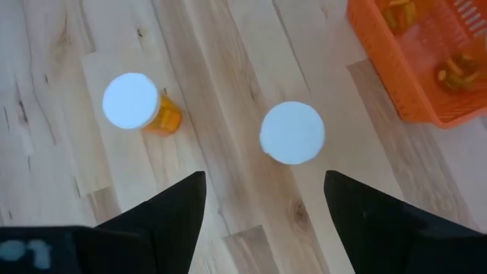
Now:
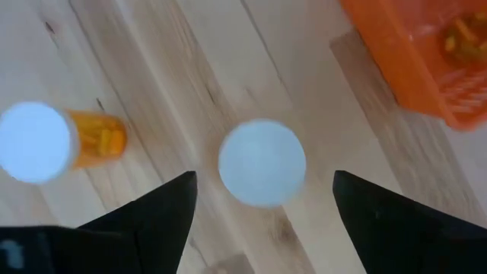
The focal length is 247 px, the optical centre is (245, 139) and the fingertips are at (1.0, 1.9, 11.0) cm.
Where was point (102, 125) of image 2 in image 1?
[166, 106]
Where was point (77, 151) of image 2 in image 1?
[157, 113]
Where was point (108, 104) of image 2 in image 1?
[172, 93]
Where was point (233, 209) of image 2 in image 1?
[258, 187]
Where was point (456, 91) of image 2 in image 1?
[446, 109]
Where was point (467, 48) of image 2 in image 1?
[456, 80]
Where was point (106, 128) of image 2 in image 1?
[168, 109]
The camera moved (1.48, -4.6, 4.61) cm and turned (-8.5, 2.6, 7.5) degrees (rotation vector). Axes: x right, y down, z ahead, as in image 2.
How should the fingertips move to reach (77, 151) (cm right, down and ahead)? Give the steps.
In image 1: (157, 113)
Lens distortion: small
Without the rotation = (157, 113) rotated by (8.5, -2.6, -7.5) degrees = (137, 87)
Parallax in y = 87 - 151 = -64 px
Pixels from centre = 87 - 139 = -52 px
Depth = (focal length * move down - pixels from centre * move ahead) / parallax = (247 * (-4.6) - (-52) * 4.61) / (-64) = (-1136.2 - (-239.72)) / (-64) = -896.48 / (-64) = 14.0 cm
Right of the camera = (x - centre x) * depth / focal length = (77 - 245) * 14.0 / 247 = -9.5 cm
Down from the camera = (y - centre y) * depth / focal length = (151 - 139) * 14.0 / 247 = 0.7 cm
Offset = (right, down, depth) - fingertips = (-9.5, 0.7, 14.0) - (1.0, 1.9, 11.0) = (-10.5, -1.2, 3.0) cm
Would closing now pinch that exact spot? no
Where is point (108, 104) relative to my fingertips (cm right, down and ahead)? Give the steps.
In image 1: (172, 93)
Lens distortion: small
Without the rotation = (172, 93) rotated by (8.5, -2.6, -7.5) degrees = (148, 64)
Parallax in x = 148 - 108 = 40 px
Pixels from centre = 148 - 245 = -97 px
Depth = (focal length * move right - pixels from centre * move ahead) / parallax = (247 * 1.48 - (-97) * 4.61) / 40 = (365.56 - (-447.17)) / 40 = 812.73 / 40 = 20.3 cm
Right of the camera = (x - centre x) * depth / focal length = (108 - 245) * 20.3 / 247 = -11.3 cm
Down from the camera = (y - centre y) * depth / focal length = (104 - 139) * 20.3 / 247 = -2.9 cm
Offset = (right, down, depth) - fingertips = (-11.3, -2.9, 20.3) - (1.0, 1.9, 11.0) = (-12.3, -4.8, 9.3) cm
Would closing now pinch that exact spot? no
